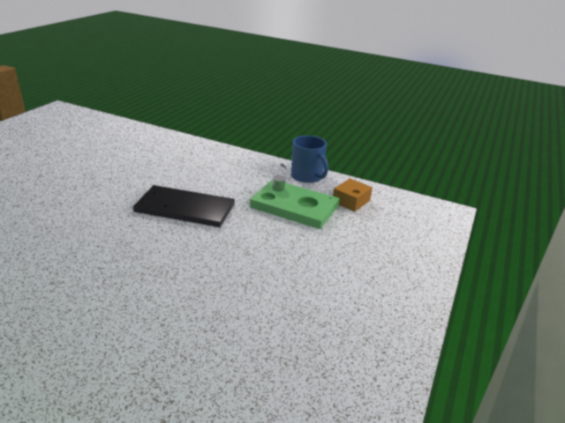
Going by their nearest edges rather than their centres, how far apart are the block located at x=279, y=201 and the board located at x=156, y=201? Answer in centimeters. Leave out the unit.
3.3
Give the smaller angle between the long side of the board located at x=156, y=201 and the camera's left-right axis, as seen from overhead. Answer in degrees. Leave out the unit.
13
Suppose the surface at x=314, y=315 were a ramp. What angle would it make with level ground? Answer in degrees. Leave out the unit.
0
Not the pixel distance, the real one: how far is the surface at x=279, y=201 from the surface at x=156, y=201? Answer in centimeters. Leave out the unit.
24.9
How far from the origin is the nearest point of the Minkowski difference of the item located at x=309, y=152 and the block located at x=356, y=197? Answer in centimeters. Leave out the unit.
4.3
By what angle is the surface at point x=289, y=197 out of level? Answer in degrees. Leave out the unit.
0
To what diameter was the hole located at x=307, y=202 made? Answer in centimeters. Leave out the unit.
4.3
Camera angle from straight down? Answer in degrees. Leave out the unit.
58
